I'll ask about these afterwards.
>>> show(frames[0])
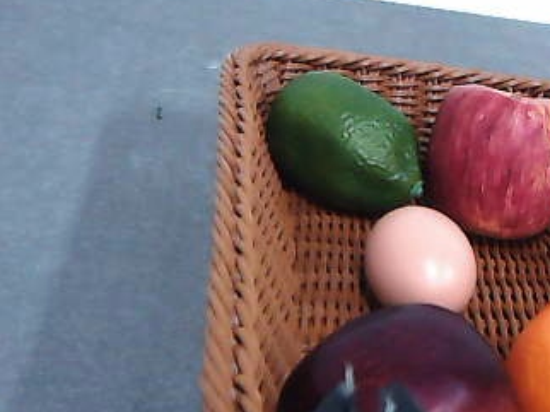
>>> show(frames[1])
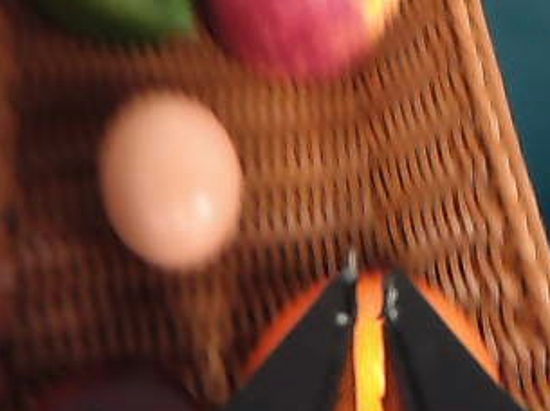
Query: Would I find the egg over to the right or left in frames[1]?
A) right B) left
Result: B) left
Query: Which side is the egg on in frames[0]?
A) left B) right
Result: B) right
